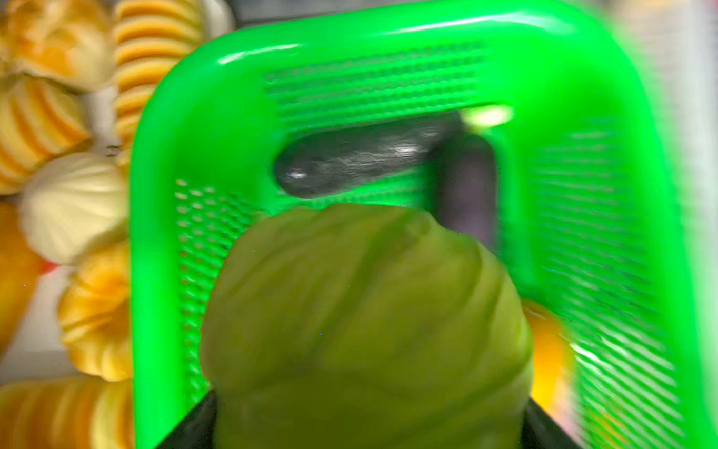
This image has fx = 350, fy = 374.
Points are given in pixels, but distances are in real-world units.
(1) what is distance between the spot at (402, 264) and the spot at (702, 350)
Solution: ~17.1 centimetres
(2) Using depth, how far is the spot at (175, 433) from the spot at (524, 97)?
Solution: ~24.0 centimetres
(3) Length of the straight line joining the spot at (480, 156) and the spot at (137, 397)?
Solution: ~22.6 centimetres
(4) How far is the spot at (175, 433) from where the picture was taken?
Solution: ~7.5 centimetres
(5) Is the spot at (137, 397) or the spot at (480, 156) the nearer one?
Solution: the spot at (137, 397)
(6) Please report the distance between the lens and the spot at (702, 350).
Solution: ~15.6 centimetres
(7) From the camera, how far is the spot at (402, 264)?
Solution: ~7.8 centimetres
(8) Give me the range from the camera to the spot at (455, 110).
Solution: ~24.4 centimetres
